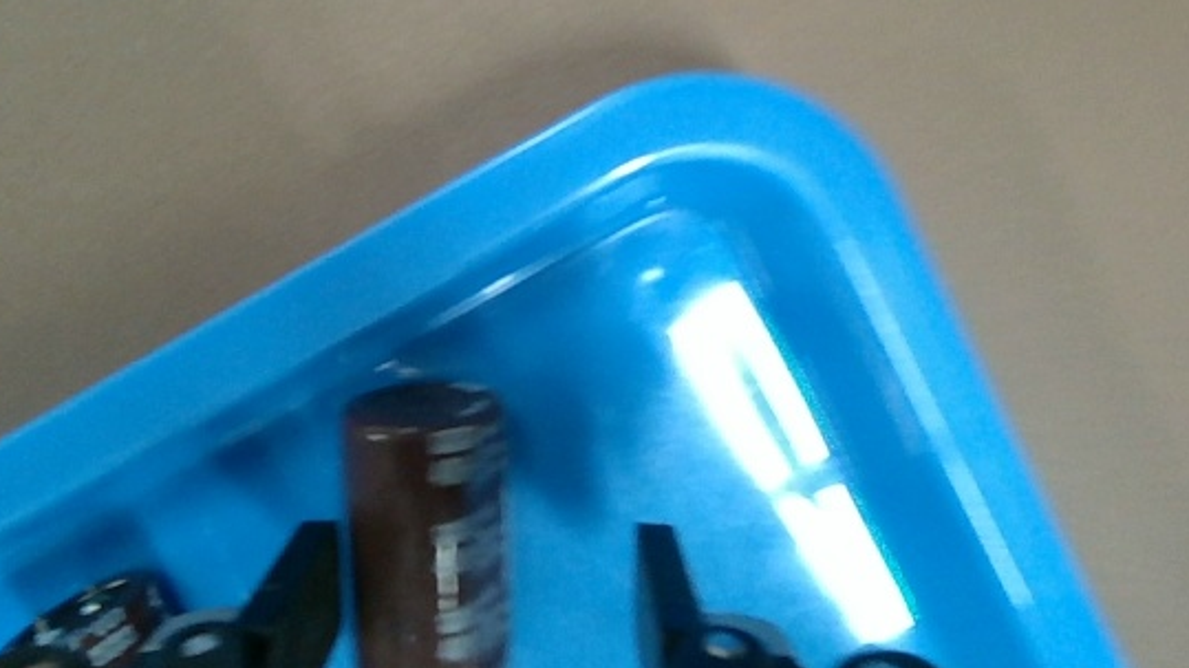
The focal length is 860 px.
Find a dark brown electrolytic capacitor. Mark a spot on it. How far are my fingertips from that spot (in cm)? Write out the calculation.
Where the fingertips would meet: pixel (485, 594), depth ≈ 16.4 cm
Dark brown electrolytic capacitor: pixel (426, 448), depth ≈ 13.7 cm
Ahead = object depth - fingertip depth = 13.7 - 16.4 = -2.7 cm
Right of the fingertips ≈ -0.8 cm
Down from the fingertips ≈ -3.4 cm
Distance = sqrt(ahead^2 + right^2 + down^2) = sqrt((-2.7)^2 + (-0.8)^2 + (-3.4)^2) = 4.4 cm
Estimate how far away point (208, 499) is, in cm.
16.8
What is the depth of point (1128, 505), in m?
0.184
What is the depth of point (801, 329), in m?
0.165
